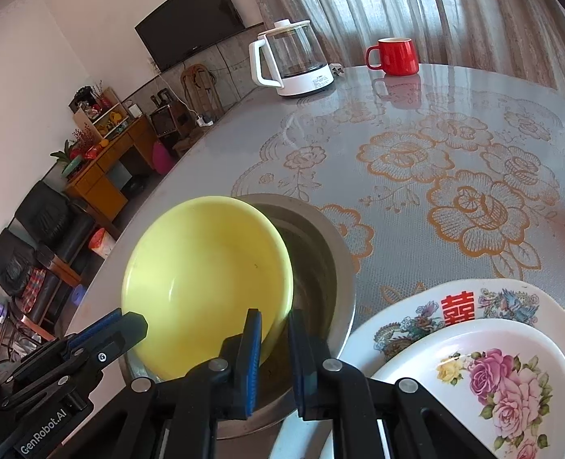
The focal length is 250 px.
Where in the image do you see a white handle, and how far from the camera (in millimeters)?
[256,65], 420 millimeters

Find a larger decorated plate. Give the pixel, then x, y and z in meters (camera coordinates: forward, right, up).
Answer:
(462, 303), at (0.103, 0.096, -0.037)

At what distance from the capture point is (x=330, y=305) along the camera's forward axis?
0.407 ft

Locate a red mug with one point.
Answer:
(395, 57)

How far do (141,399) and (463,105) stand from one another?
492 mm

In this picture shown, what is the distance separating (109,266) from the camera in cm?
31.5

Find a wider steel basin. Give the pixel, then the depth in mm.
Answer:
(332, 259), 136 mm

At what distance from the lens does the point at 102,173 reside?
2.004m

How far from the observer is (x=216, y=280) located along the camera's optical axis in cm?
16.9

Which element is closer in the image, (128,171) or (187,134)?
(187,134)

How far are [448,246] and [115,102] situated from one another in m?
3.365

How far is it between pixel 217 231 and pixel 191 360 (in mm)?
89

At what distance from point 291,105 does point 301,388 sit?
0.501 metres

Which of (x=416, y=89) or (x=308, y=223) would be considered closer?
(x=308, y=223)

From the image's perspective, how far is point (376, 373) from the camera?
97 millimetres

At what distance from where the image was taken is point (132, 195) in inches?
97.38

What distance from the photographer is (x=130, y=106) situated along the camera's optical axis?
2.262 metres

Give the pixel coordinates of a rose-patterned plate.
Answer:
[503,373]

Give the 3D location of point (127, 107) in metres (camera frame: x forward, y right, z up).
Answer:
(2.295, -1.815, 1.505)

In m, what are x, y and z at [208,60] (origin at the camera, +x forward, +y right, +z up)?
(1.702, -0.601, 1.452)

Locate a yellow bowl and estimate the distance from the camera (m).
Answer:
[206,275], 0.171 m

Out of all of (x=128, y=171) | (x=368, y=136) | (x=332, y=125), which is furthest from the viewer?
(x=128, y=171)

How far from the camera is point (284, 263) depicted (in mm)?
125
